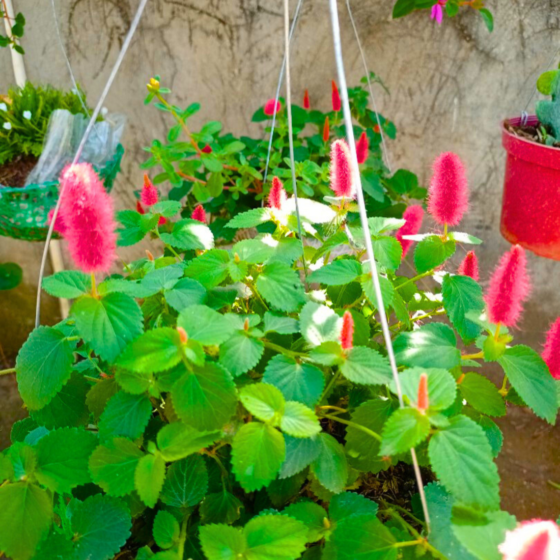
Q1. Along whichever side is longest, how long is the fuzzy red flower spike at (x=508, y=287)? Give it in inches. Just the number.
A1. 1.8

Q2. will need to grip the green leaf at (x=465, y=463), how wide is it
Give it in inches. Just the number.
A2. 1.3

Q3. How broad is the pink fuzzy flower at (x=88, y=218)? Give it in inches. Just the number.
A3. 1.1

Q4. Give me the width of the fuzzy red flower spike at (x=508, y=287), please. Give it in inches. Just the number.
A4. 0.9

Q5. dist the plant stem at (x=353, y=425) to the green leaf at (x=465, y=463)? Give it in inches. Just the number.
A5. 3.6

